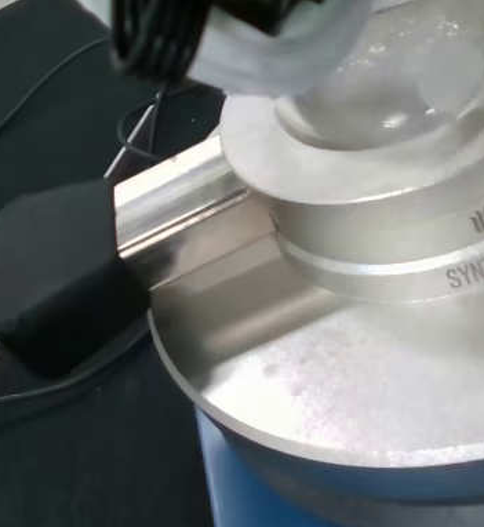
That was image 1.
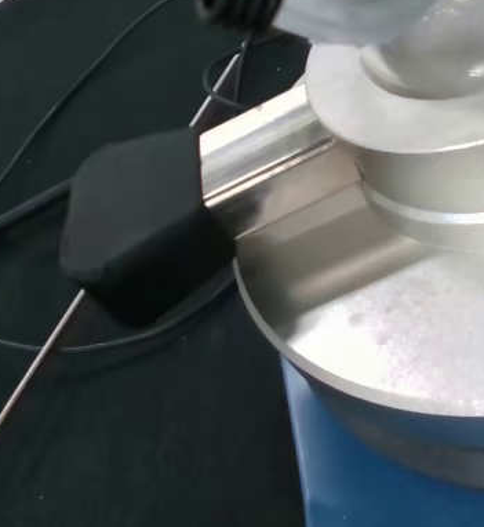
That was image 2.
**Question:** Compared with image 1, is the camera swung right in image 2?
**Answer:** no

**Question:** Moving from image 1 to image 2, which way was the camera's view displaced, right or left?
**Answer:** left

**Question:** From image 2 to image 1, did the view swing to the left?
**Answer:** no

